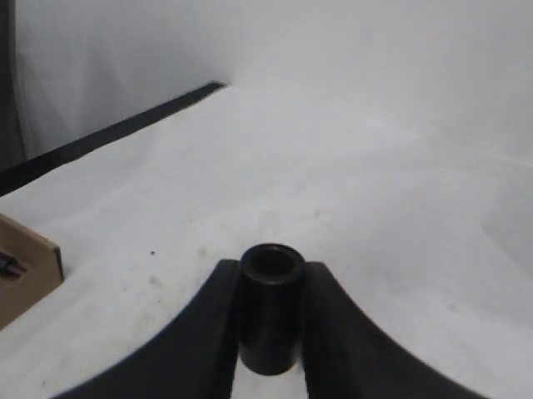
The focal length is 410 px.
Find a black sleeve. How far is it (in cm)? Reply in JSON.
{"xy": [271, 311], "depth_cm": 10.3}
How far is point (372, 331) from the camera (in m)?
0.081
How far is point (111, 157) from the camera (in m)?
0.554
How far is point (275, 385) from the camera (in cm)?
31.1
